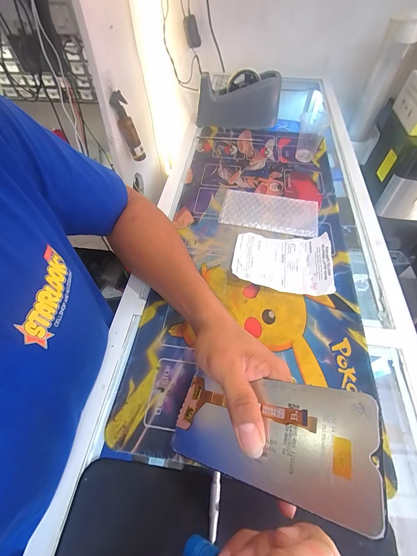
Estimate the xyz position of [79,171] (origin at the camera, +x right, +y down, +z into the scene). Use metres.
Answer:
(-0.145, -0.120, 0.282)

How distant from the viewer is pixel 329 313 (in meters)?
0.349

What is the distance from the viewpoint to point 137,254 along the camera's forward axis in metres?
0.335

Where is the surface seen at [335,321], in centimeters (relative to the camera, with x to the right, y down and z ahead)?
(17.4, 6.0, 34.1)

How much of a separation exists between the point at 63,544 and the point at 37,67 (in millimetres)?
875

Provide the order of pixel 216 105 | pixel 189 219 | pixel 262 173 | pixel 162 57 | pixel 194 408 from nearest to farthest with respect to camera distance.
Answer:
pixel 194 408 → pixel 189 219 → pixel 262 173 → pixel 216 105 → pixel 162 57

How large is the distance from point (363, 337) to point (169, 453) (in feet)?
0.899

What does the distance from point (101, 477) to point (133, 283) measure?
231 mm

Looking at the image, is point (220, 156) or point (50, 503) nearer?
point (50, 503)

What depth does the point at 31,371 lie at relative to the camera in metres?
0.188

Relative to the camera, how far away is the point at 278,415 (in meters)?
0.185

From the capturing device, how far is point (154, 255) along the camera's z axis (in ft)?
1.057

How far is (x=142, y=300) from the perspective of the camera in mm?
365

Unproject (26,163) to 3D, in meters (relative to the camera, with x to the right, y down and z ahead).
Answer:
(-0.164, -0.103, 0.225)

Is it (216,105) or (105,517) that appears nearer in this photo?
(105,517)

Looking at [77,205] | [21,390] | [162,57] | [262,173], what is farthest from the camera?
[162,57]

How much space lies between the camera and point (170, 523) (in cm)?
22.9

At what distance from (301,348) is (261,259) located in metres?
0.146

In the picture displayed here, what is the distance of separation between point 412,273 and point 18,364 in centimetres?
144.8

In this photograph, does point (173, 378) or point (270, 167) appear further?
point (270, 167)

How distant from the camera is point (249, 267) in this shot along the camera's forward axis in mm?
379

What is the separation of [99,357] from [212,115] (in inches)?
24.88

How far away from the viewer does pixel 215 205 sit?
0.474 m
